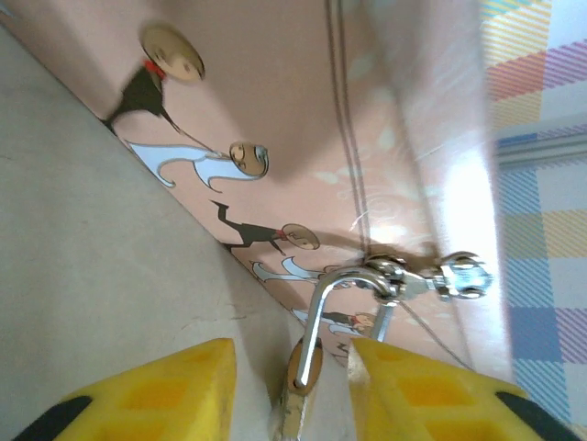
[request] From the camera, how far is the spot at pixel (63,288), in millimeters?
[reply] That's 79mm.
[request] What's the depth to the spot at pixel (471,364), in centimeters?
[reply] Depth: 15.2cm.
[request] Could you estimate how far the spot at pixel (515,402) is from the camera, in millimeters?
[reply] 60mm or so.
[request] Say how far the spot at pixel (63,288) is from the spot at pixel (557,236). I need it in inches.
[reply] Just about 30.6in.
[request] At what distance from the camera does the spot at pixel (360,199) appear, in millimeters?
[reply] I'd estimate 86mm.
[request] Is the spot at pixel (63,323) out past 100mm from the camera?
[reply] no
